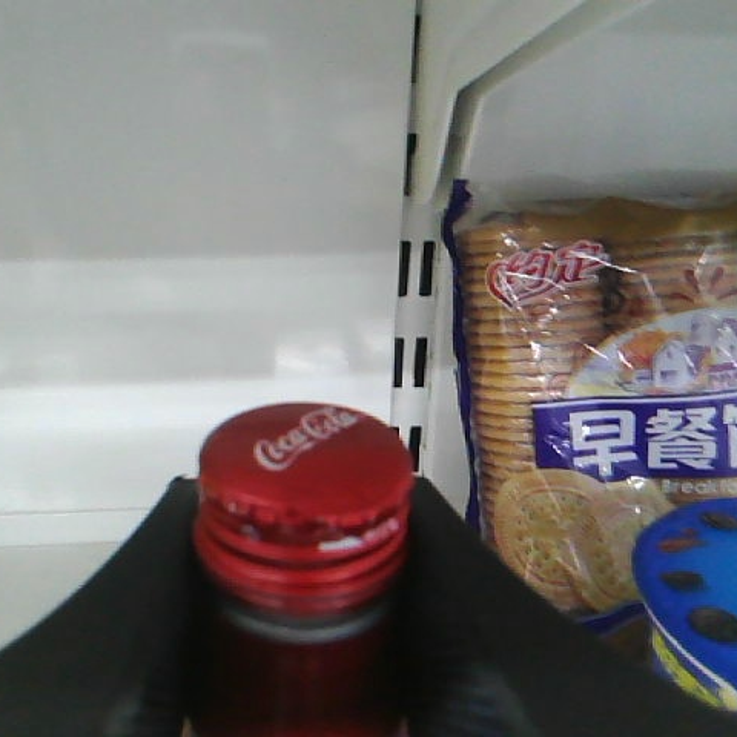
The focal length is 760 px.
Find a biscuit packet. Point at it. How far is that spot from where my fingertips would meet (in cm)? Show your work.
Where the fingertips would meet: at (307, 534), depth ≈ 12.0 cm
Biscuit packet: at (622, 326), depth ≈ 29.6 cm
Forward = object depth - fingertip depth = 29.6 - 12.0 = 17.6 cm
Right of the fingertips ≈ 12.2 cm
Down from the fingertips ≈ -3.7 cm
Distance = sqrt(forward^2 + right^2 + down^2) = sqrt(17.6^2 + 12.2^2 + (-3.7)^2) = 21.7 cm
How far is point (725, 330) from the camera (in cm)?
29.8
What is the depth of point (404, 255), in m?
0.366
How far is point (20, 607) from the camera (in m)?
0.354
